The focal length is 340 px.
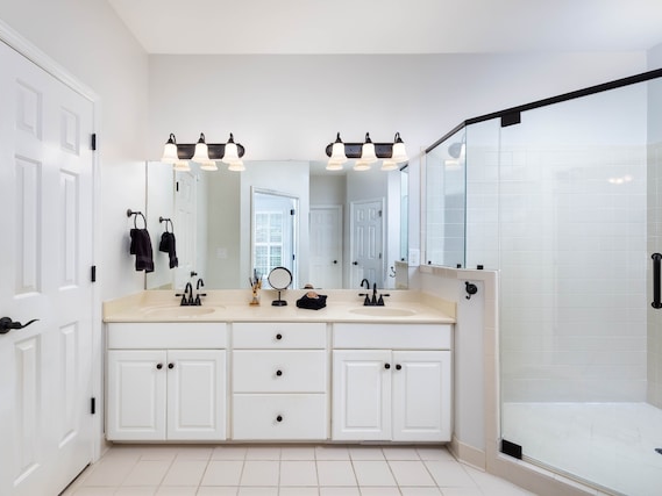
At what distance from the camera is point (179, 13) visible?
6.90 feet

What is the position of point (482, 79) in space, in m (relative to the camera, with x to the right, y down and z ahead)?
(1.14, -1.28, 2.58)

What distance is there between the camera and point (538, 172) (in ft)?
7.52

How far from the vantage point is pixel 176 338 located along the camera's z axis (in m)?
2.01

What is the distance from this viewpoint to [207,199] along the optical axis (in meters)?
2.56

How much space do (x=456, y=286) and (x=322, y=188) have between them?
120 cm

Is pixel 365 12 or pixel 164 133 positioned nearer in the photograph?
pixel 365 12

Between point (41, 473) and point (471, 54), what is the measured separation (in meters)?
3.61

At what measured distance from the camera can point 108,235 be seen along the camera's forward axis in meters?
2.03

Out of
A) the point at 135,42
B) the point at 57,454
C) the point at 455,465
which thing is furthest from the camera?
the point at 135,42

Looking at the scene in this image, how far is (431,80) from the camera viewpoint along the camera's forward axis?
258cm

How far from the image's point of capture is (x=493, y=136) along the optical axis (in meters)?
2.15

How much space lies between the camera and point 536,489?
1.77m

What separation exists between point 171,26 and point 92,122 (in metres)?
0.88

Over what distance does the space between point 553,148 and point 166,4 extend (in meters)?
2.61

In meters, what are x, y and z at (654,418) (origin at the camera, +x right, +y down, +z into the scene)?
(1.94, 1.03, 2.05)

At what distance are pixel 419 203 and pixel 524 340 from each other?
46.2 inches

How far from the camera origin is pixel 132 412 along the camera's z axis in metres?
1.99

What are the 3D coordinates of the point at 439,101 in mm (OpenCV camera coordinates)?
(823, -1117, 2593)

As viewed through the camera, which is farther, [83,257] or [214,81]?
[214,81]

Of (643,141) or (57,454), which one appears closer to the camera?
(57,454)

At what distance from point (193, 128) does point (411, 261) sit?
1941mm

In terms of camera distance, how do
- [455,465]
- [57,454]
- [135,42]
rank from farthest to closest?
1. [135,42]
2. [455,465]
3. [57,454]
